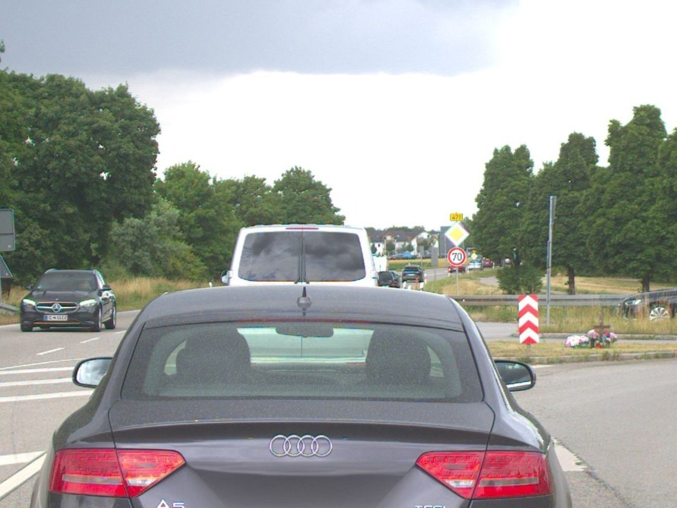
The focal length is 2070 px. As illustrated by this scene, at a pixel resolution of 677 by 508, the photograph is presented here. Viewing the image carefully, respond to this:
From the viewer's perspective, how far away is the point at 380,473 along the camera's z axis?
20.0 feet

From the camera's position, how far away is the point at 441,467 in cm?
610

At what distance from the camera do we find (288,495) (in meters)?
6.11

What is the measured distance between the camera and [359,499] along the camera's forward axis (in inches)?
240

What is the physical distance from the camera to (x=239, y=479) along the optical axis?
6.07 m

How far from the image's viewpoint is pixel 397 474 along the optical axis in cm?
616

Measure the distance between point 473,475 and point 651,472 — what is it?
9.05 metres

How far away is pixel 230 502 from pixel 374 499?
0.43 metres

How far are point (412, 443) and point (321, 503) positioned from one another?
33cm

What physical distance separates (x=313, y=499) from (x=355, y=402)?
0.60m

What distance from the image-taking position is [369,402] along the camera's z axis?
6.63 meters

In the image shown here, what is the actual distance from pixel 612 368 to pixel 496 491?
2363cm

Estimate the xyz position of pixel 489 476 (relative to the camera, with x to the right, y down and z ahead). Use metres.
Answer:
(0.45, 0.66, 6.15)

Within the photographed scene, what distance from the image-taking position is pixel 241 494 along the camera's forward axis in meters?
6.04

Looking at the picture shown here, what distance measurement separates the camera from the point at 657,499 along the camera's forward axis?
1324cm

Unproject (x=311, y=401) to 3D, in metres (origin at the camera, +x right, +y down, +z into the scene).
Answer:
(-0.08, 0.46, 6.47)

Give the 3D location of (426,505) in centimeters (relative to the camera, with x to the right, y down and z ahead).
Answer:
(26, 73, 608)
